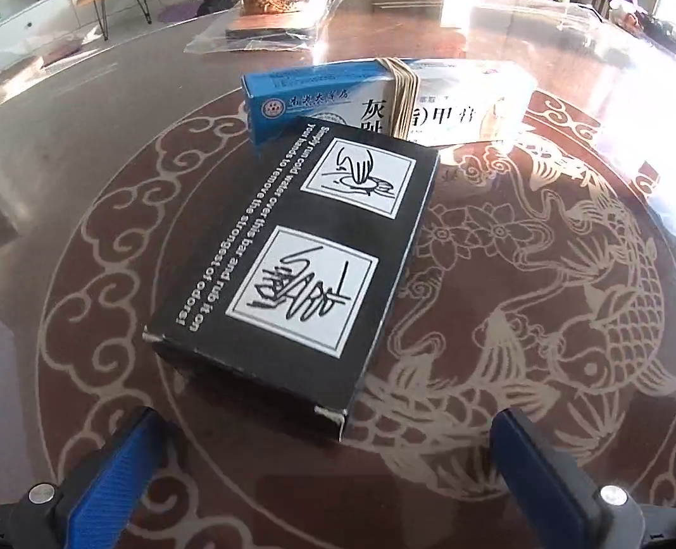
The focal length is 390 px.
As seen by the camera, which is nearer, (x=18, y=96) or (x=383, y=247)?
(x=383, y=247)

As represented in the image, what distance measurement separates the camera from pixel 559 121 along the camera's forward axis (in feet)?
0.714

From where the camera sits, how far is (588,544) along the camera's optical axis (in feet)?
0.163

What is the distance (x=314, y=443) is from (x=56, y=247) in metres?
0.150

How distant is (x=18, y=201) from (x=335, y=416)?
22.4 cm

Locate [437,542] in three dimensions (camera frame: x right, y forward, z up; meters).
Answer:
(0.030, 0.092, -0.078)

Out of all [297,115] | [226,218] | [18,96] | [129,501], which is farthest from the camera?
[18,96]

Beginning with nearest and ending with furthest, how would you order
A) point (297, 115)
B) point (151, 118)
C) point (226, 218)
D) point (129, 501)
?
point (129, 501) < point (226, 218) < point (297, 115) < point (151, 118)

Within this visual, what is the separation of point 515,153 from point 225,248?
0.540 feet

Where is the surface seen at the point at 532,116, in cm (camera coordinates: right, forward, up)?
(12.7, 21.7, 10.5)

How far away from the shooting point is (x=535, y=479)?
0.253 feet

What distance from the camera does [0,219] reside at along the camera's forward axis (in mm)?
165

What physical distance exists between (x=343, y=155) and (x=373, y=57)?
0.171 metres

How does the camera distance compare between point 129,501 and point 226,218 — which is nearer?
point 129,501

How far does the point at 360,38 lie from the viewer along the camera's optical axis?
10.78 inches

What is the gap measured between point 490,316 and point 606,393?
0.057 meters

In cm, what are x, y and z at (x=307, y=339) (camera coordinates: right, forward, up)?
(-0.7, 9.2, -1.6)

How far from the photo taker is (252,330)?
0.310 feet

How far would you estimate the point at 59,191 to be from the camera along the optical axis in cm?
17.4

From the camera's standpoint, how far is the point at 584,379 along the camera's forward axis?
0.120 m

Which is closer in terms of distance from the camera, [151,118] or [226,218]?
[226,218]

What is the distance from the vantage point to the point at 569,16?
41.9cm

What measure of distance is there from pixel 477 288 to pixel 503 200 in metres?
0.055
